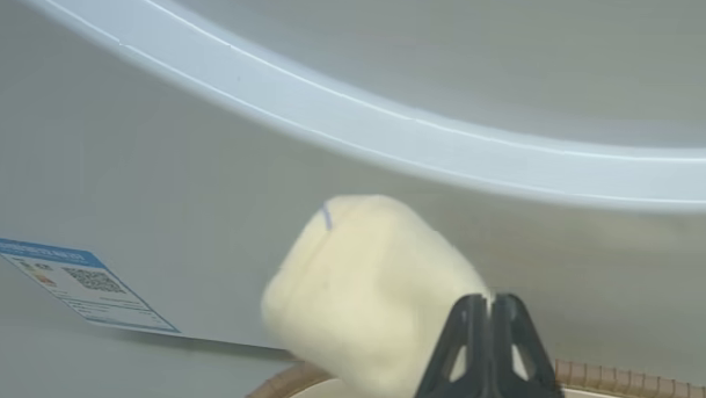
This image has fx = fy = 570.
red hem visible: N
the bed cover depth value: bed cover not visible
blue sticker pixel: (79, 282)
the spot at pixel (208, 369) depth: 41.2 centimeters
